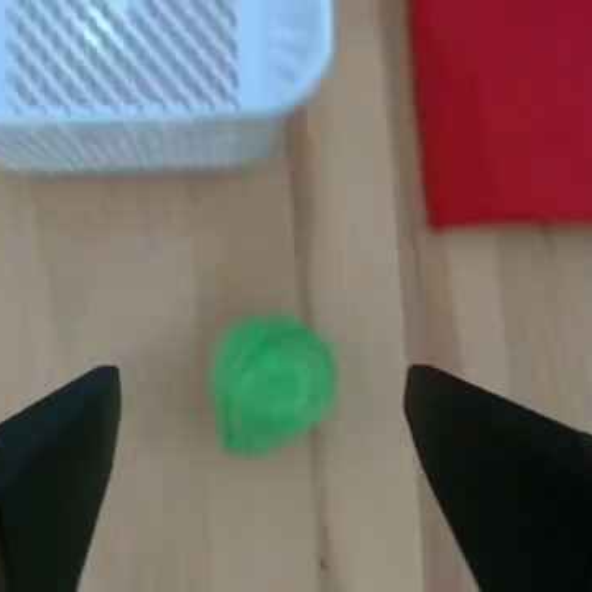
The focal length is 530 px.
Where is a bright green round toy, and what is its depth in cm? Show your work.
Position in the image: (273, 382)
Edges: (261, 316), (285, 445)
Size in pixels = √((285 - 261)² + (445 - 316)²) = 131 px
Actual size ≈ 5.3 cm
Distance from the camera = focal length × actual size / size in pixels = 530 × 5.3 / 131 = 21.4 cm
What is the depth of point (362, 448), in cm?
23.3
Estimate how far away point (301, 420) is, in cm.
20.6
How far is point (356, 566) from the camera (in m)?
0.231
